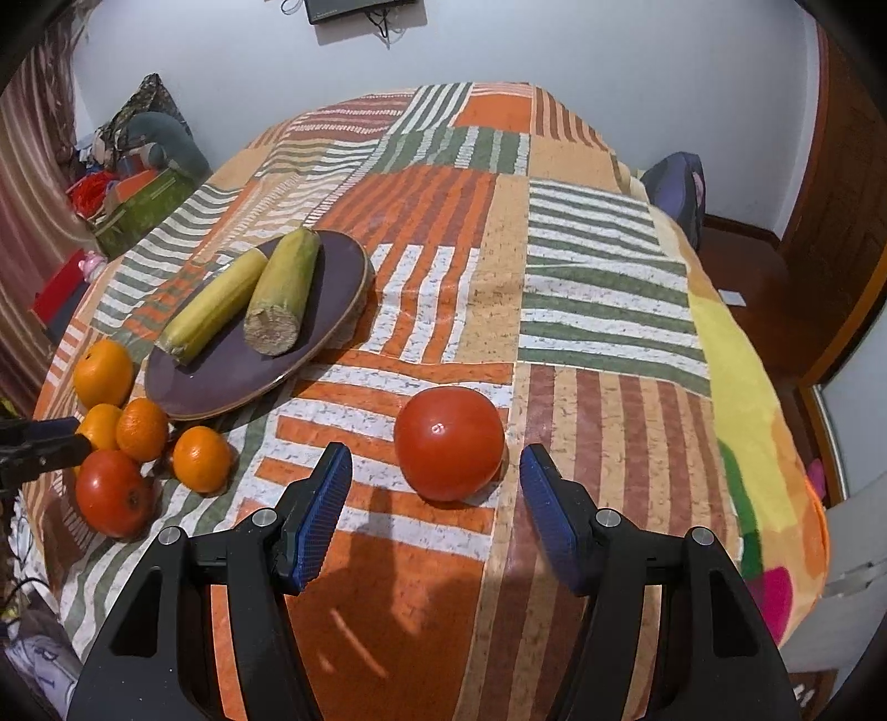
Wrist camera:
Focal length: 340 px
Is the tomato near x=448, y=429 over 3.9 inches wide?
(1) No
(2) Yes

1

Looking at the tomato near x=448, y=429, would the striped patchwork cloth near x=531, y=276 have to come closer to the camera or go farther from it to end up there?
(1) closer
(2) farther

1

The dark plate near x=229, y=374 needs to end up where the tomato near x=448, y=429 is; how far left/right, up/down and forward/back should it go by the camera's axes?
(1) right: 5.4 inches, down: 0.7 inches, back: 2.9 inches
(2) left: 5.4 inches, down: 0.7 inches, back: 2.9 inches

1

